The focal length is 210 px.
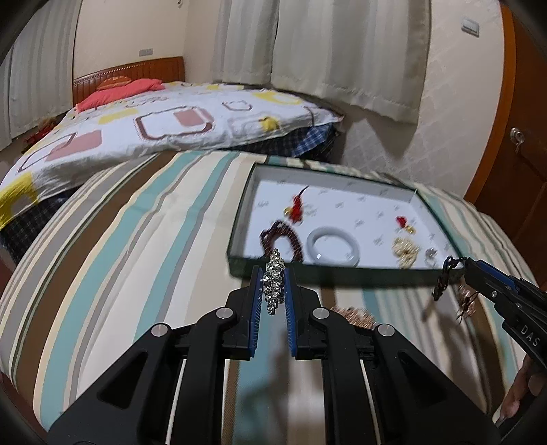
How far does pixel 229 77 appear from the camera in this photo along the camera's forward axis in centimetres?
125.1

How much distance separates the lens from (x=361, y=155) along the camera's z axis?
0.992m

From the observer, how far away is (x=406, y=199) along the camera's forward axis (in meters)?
0.375

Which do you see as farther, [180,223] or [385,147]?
[385,147]

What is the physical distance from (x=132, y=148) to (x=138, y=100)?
0.900 meters

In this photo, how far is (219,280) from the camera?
0.681 ft

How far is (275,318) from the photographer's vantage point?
182mm

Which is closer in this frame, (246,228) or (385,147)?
(246,228)

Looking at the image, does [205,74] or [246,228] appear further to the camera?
[205,74]

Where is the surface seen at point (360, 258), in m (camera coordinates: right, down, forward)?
(0.111, 0.048, 0.252)

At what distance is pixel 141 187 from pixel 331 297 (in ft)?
1.166

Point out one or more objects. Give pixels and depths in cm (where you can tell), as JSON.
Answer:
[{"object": "striped bedspread", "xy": [144, 240], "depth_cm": 23.4}, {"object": "patterned quilt", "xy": [154, 127], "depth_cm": 52.8}, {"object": "sparkly silver bracelet", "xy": [274, 284]}]

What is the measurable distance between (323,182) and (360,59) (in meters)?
0.804

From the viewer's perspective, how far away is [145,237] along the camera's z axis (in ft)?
0.778

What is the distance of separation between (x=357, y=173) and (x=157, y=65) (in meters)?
2.611

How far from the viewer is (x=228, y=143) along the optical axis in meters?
0.638

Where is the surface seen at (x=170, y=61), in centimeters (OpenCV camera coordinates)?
(-123.3, -190.9, 175.5)

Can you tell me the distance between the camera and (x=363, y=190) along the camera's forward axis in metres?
0.372
